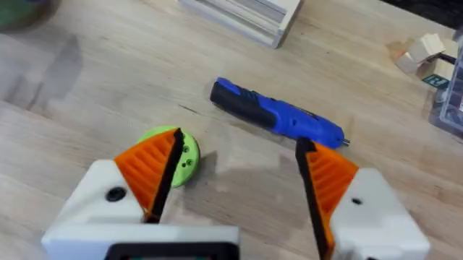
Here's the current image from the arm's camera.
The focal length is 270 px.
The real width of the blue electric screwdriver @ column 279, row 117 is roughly 4.6 cm.
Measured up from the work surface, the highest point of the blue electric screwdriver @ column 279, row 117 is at 4.8 cm.
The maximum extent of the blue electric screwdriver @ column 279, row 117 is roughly 22.0 cm.
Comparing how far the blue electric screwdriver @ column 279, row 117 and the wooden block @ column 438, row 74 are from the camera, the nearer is the blue electric screwdriver.
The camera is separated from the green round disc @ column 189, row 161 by 37.0 cm.
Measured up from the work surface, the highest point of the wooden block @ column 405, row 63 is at 2.8 cm.
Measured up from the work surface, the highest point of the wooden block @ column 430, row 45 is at 5.9 cm.
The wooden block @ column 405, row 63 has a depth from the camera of 42.7 cm.
